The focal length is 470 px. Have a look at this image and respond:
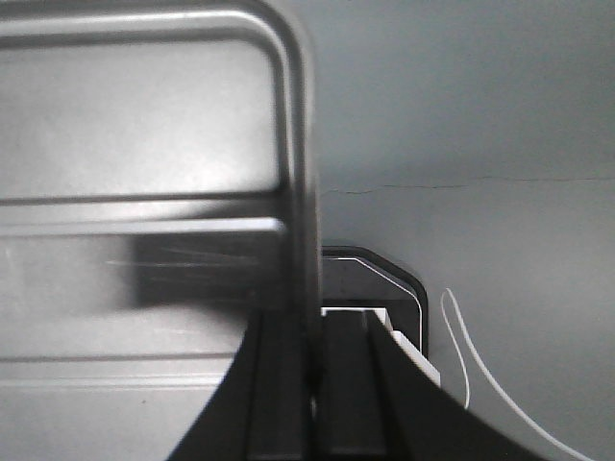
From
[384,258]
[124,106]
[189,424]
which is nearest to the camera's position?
[124,106]

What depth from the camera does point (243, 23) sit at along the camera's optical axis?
117mm

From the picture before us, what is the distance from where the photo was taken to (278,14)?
0.388 feet

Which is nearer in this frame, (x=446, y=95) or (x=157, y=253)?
(x=157, y=253)

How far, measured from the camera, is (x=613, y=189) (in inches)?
20.50

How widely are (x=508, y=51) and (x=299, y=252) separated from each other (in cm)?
93.3

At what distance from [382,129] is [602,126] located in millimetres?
432

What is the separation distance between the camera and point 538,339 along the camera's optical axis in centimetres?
101.9

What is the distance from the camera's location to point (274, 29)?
12.1cm

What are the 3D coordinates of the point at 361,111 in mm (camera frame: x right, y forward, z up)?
(109, 945, 206)

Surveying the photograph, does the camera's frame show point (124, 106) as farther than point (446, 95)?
No

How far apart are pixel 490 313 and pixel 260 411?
3.358 ft

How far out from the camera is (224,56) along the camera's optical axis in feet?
0.357

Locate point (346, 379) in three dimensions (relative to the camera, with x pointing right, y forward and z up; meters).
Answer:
(0.008, 0.092, -0.032)

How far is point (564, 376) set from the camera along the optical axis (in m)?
1.031

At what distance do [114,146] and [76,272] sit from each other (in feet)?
0.106

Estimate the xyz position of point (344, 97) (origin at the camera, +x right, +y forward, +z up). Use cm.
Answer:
(7.4, 94.4, 23.4)

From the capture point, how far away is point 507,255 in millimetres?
997

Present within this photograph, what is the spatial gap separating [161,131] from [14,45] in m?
0.048

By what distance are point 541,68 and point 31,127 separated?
990 mm

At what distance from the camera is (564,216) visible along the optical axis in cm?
98.9

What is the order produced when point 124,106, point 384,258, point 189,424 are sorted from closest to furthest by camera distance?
1. point 124,106
2. point 189,424
3. point 384,258

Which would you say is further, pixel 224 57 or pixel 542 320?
pixel 542 320
